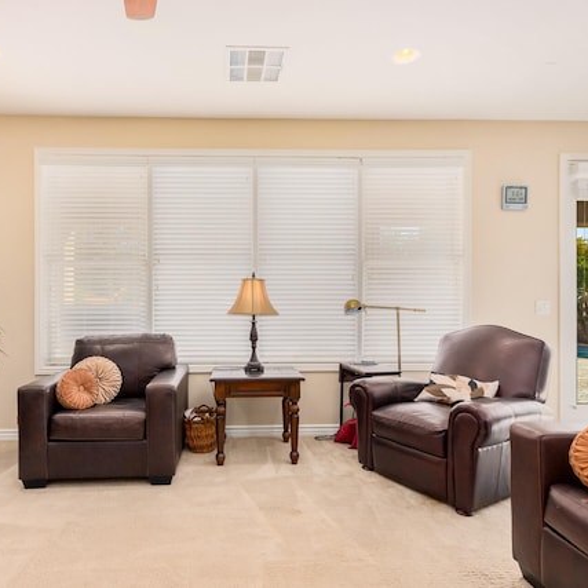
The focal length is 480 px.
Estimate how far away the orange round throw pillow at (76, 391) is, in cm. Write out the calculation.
Endpoints: (55, 389), (98, 389)
True size ≈ 28.2 cm
Size in pixels = 98 - 55 = 43 px
Distance from the camera = focal length · true size / size in pixels = 480 · 28.2 / 43 = 314.8 cm
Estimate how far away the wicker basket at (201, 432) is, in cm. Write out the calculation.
Endpoints: (199, 405), (199, 453)
True size ≈ 35.9 cm
Size in pixels = 453 - 405 = 48 px
Distance from the camera = focal length · true size / size in pixels = 480 · 35.9 / 48 = 359.0 cm
